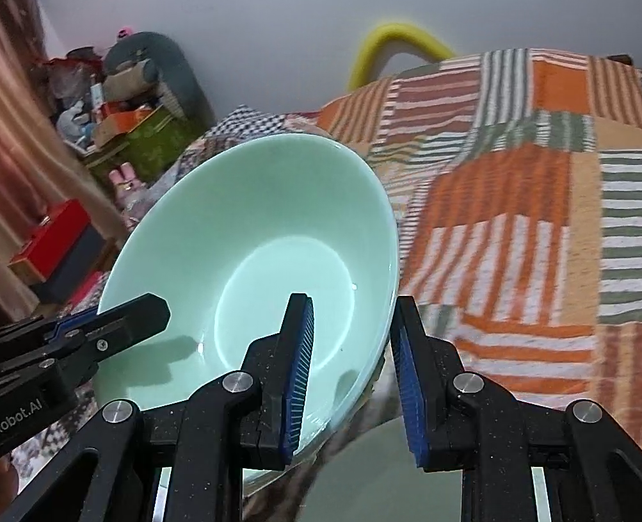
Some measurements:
(1) In the actual world, point (217, 143) is how far from point (497, 294)? Roughly is fine.
Solution: around 90 centimetres
(2) Tell me the distance from the viewpoint to point (217, 143). Roughly is fine.
Solution: around 102 centimetres
(3) Need to know if point (568, 338) is further from the camera than point (497, 294). Write 1 for yes and 0 for no.
Solution: 0
(4) In terms of depth, which comes first from the camera: point (294, 484) or point (97, 222)?
Solution: point (294, 484)
(5) Between point (97, 222) and point (568, 338), what's the distance? Roughly is fine.
Solution: around 186 centimetres
(6) What's the depth of point (277, 50) in this frame? Roughly is fine.
Solution: around 149 centimetres
(7) At what distance from the camera does point (151, 84) appear? Roughly is fine.
Solution: around 151 centimetres
(8) Compute the norm of the vector from point (151, 84) to point (277, 50). Roughly is fine.
Solution: around 58 centimetres
